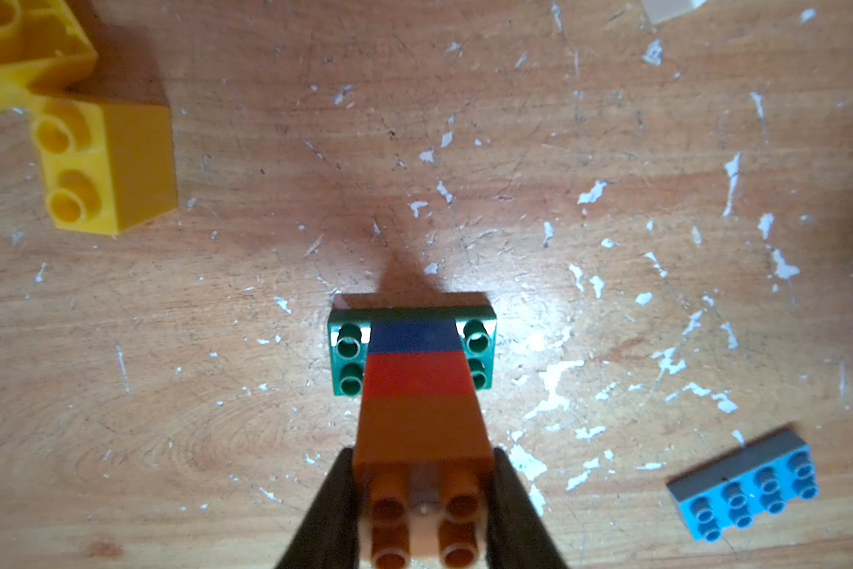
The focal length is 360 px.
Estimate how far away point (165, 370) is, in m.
0.146
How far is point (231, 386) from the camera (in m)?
0.150
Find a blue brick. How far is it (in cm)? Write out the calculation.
Pixel: (750, 484)
Opposite edges: (732, 454), (759, 514)
Size in the image = sqrt((759 - 732)^2 + (514 - 454)^2) = 66 px
Real size ≈ 3.3 cm
Depth = focal length * real size / size in the image = 360 * 3.3 / 66 = 18.0 cm
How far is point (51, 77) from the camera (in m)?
0.100
